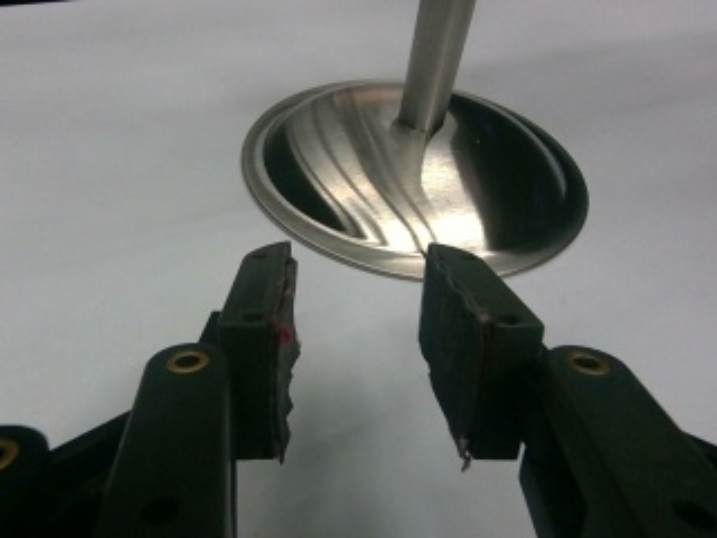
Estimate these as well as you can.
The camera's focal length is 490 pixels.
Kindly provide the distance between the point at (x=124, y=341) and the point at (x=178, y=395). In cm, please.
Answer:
Roughly 9.0 centimetres
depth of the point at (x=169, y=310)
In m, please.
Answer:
Roughly 0.148 metres
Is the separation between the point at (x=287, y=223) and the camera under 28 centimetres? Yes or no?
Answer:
Yes
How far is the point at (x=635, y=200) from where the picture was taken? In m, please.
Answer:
Roughly 0.217 metres
